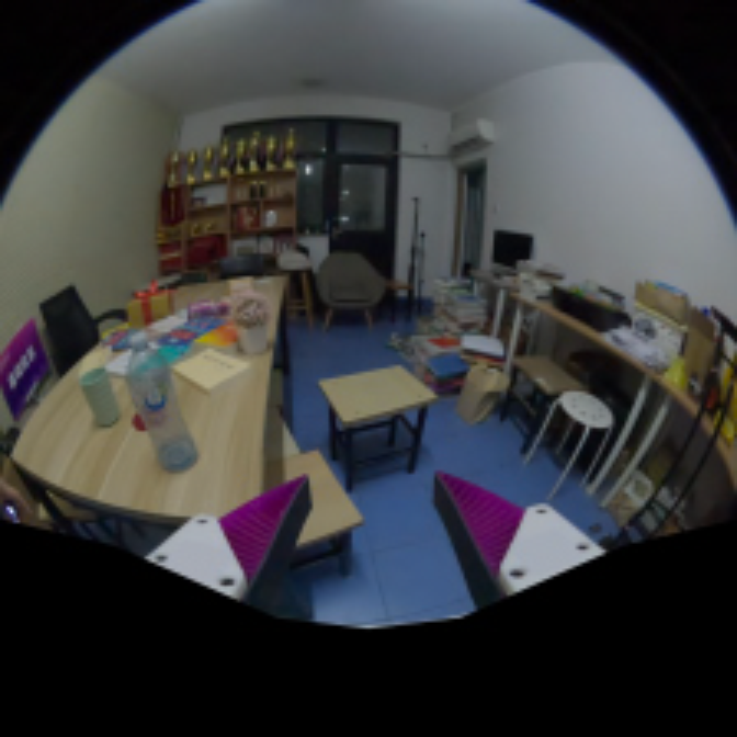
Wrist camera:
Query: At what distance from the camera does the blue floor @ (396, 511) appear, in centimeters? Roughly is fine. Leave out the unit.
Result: 119
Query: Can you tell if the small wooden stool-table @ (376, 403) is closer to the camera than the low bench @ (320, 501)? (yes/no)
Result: No.
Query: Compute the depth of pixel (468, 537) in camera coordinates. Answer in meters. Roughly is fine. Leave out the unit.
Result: 0.09
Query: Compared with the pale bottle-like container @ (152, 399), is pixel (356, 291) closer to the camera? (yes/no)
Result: No.
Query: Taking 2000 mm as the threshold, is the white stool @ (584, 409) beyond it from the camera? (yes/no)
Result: No.
